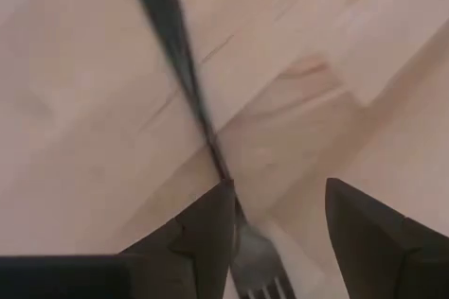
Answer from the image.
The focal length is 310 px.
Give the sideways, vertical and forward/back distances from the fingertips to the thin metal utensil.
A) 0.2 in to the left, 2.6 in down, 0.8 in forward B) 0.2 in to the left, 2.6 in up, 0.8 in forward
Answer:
A
